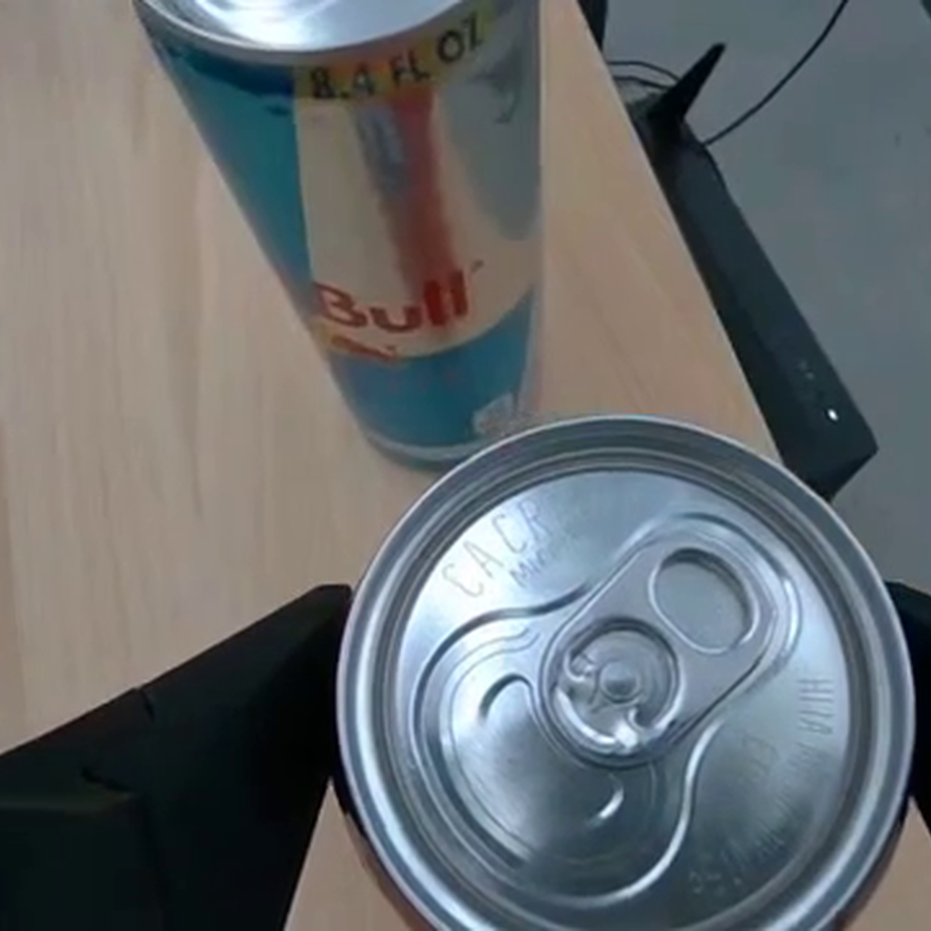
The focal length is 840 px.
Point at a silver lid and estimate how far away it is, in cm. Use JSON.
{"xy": [629, 684], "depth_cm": 8.1}
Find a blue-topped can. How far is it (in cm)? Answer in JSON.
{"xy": [365, 99], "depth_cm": 10.1}
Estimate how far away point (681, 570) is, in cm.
8.7
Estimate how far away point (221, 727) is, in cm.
7.0
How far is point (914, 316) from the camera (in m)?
1.409
